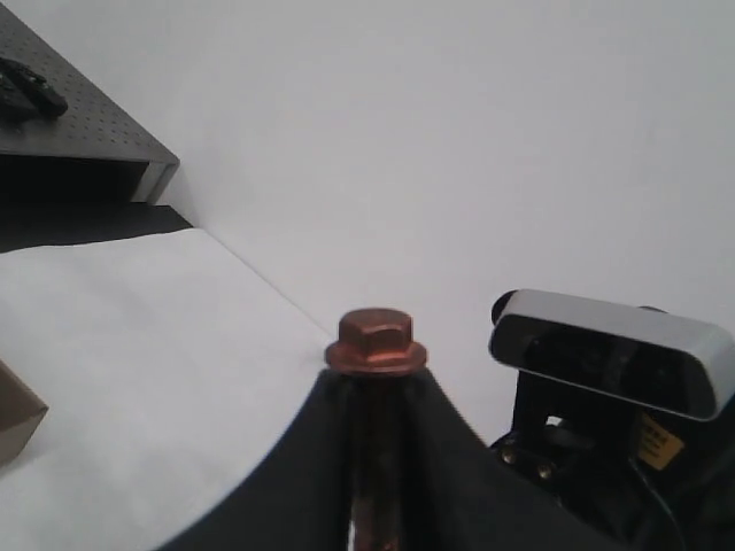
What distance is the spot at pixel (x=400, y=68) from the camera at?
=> 693mm
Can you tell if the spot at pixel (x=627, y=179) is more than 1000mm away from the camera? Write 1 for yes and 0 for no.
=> 0
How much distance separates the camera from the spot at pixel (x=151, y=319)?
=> 593mm
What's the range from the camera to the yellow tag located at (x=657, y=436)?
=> 228mm
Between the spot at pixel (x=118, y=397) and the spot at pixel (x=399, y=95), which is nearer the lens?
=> The spot at pixel (x=118, y=397)
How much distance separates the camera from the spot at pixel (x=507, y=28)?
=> 643mm
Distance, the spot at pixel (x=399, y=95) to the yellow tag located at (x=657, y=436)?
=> 545mm
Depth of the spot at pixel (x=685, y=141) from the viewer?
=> 596mm
